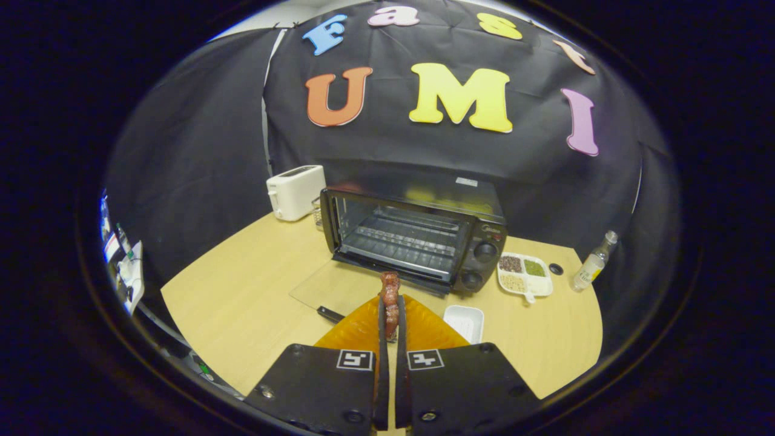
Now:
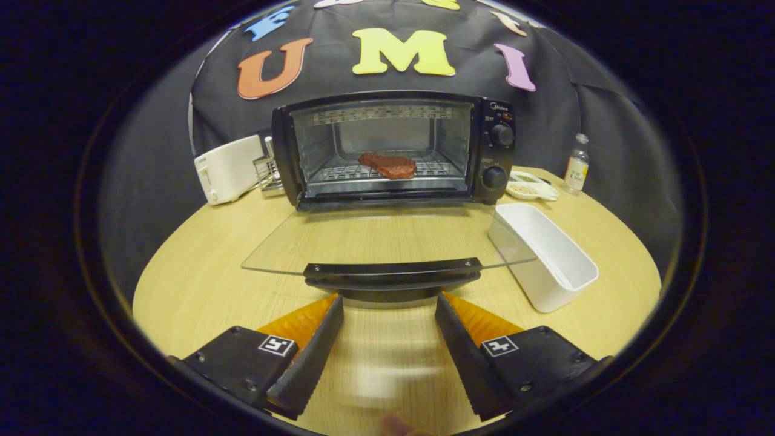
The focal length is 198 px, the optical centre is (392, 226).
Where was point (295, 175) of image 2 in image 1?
[334, 236]
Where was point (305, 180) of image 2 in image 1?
[341, 239]
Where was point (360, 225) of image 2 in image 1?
[366, 283]
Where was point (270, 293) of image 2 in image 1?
[299, 307]
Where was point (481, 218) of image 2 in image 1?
[450, 303]
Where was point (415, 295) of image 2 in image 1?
hidden
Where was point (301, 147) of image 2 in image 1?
[342, 219]
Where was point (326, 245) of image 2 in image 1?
[340, 290]
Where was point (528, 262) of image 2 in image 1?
hidden
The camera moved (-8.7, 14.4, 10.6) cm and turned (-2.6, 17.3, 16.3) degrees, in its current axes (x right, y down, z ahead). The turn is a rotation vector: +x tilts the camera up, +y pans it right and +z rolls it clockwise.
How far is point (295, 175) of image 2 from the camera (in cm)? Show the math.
In image 1: (334, 236)
Lens distortion: too large to triangulate
Depth by eye ≈ 25.0 cm
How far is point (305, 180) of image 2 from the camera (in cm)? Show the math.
In image 1: (341, 239)
Lens distortion: too large to triangulate
Depth by eye ≈ 26.7 cm
